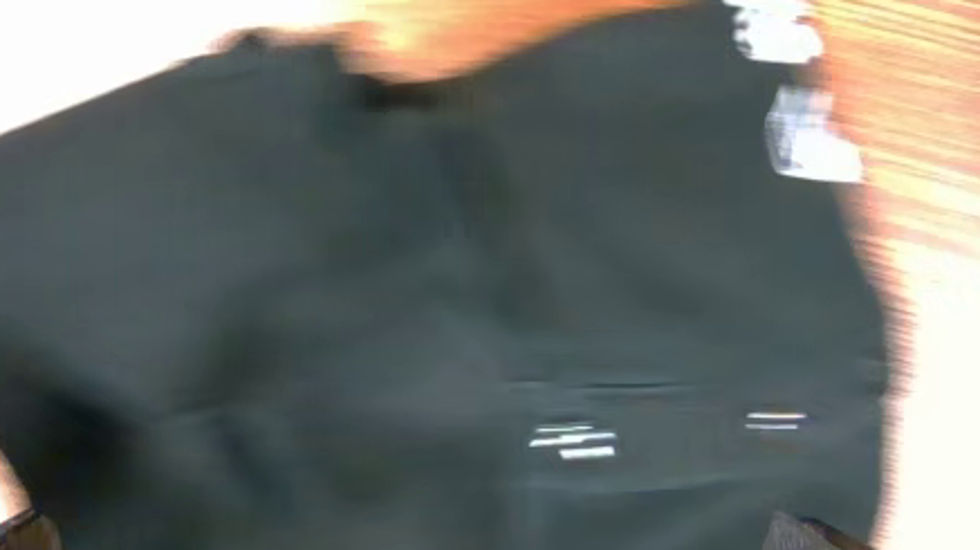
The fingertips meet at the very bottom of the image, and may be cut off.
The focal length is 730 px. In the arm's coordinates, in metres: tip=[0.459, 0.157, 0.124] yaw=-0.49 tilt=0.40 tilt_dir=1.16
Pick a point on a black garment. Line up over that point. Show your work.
Black garment: pixel (299, 281)
Spot straight below the gripper: (445, 379)
Gap right in the picture ≈ -0.046 m
Gap up in the picture ≈ 0.030 m
Picture right, in the arm's axes = (cos(yaw), sin(yaw)) = (cos(-0.49), sin(-0.49)) = (0.882, -0.471)
Picture up, in the arm's axes = (-sin(yaw), cos(yaw)) = (0.471, 0.882)
Move = gap right × picture right + gap up × picture up = -0.046 × (0.882, -0.471) + 0.030 × (0.471, 0.882) = (-0.026, 0.048) m
Target = tip + move = (0.459, 0.157) + (-0.026, 0.048) = (0.433, 0.205) m
Length of the move = √((-0.026)² + 0.048²) = 0.055 m
Lined up before moving (within 0.02 m)? 0.055 ≥ 0.02, so no
